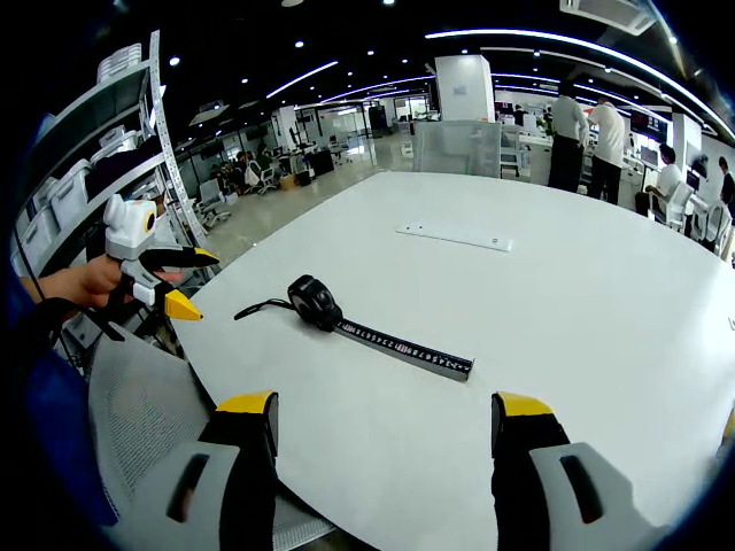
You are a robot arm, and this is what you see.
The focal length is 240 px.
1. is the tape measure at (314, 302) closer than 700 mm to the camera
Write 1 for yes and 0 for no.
1
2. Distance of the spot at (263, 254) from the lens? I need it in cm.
68.4 cm.
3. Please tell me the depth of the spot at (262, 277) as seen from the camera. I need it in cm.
58.0 cm.
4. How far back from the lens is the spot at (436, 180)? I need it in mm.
951 mm.
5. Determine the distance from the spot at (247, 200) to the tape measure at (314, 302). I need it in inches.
205.7 in.
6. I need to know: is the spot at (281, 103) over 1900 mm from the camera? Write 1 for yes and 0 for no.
1
